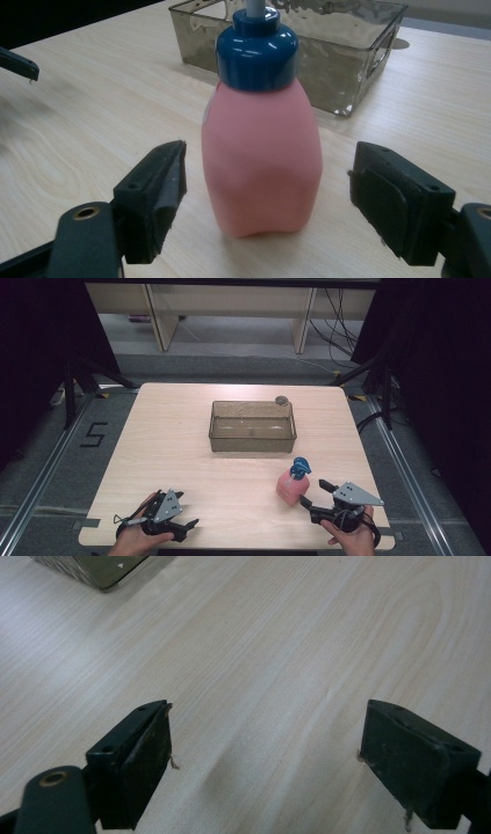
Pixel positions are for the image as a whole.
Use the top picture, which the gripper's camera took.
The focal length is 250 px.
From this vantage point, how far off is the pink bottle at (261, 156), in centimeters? 12.2 cm.
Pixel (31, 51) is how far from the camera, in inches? 17.3 in.
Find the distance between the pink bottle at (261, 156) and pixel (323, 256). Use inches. 3.8 in.
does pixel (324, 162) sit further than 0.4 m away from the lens No.
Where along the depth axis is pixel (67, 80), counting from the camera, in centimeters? 35.9 cm.
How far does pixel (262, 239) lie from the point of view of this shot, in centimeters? 17.9 cm.
